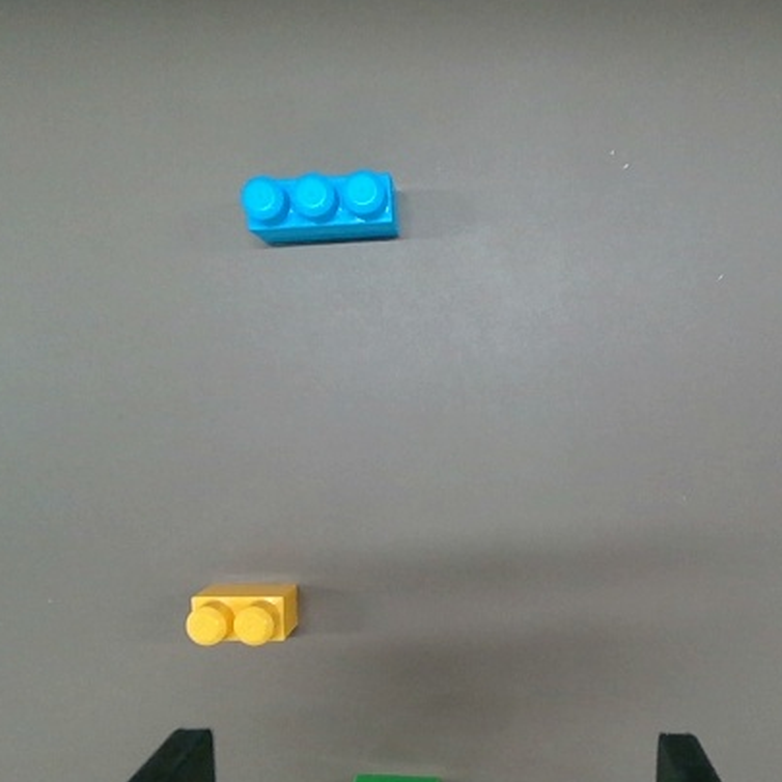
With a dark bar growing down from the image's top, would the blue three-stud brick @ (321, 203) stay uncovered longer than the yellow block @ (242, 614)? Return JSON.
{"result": "no"}
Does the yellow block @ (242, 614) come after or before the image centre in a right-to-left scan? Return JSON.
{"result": "after"}
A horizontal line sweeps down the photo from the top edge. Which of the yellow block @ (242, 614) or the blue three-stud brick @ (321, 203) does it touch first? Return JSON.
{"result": "the blue three-stud brick"}
